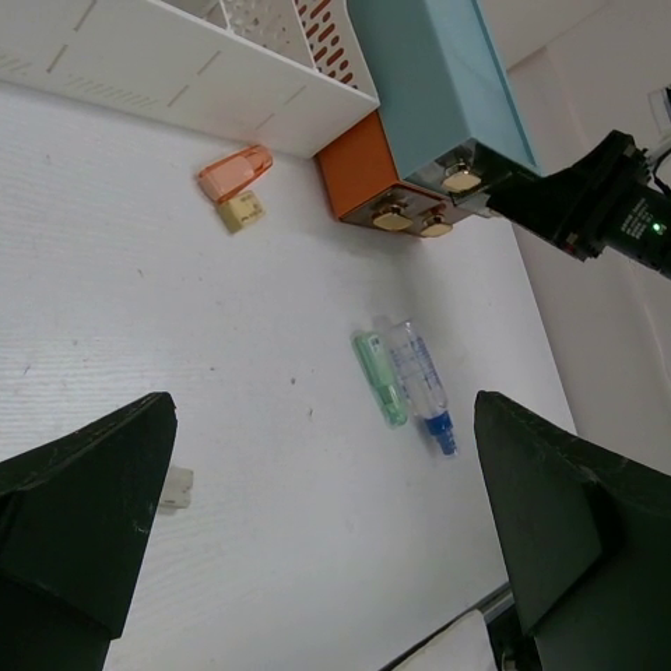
Does the small beige block at column 241, row 210 lie left or right of the jaws?
left

Does the green tube at column 371, row 350 lie left or right of the jaws?
right

How far in the gripper's pointing direction does the green tube at column 371, row 350 lie beyond the fingertips in centimeters? Digits only.
20.8

